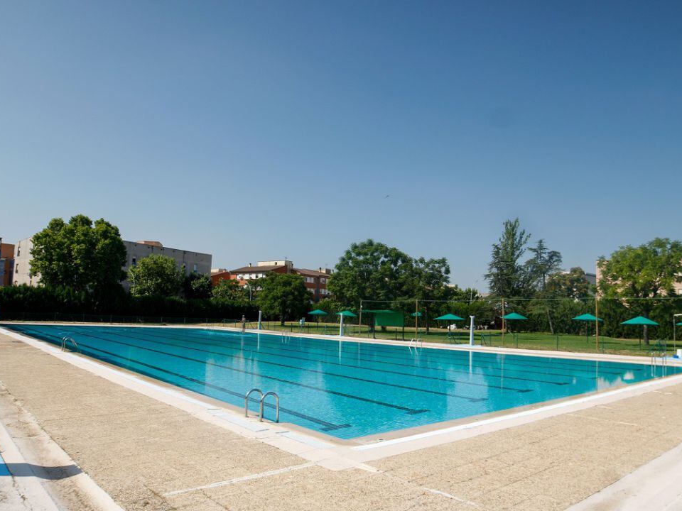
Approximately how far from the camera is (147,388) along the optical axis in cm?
1046

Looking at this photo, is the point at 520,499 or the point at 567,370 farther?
the point at 567,370

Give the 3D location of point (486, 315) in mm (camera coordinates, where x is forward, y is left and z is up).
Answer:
(45582, -13804, -5720)

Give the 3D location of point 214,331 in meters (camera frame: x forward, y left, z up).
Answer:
(40.67, 10.63, -6.40)

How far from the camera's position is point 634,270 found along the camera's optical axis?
3291cm

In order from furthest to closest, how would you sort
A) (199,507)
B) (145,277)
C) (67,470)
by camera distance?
(145,277) → (67,470) → (199,507)

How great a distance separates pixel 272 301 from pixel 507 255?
30680 millimetres

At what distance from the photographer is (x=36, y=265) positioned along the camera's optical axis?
4120 centimetres

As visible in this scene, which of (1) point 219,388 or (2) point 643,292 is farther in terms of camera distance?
(2) point 643,292

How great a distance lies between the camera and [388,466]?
17.6ft

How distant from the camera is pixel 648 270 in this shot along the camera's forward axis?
106 feet

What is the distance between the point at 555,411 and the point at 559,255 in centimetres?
6574

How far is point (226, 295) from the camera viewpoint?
220 ft

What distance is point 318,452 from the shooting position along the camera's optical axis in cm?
592

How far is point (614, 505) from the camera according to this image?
4421 millimetres

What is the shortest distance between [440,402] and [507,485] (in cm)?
794

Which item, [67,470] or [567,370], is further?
[567,370]

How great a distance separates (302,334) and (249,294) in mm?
37509

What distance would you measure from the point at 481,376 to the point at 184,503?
1503 cm

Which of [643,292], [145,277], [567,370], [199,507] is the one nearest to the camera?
[199,507]

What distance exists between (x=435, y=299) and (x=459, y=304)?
26.0 feet

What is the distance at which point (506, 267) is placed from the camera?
5938cm

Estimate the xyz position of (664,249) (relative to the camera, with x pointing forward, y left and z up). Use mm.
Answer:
(33735, -22811, 411)
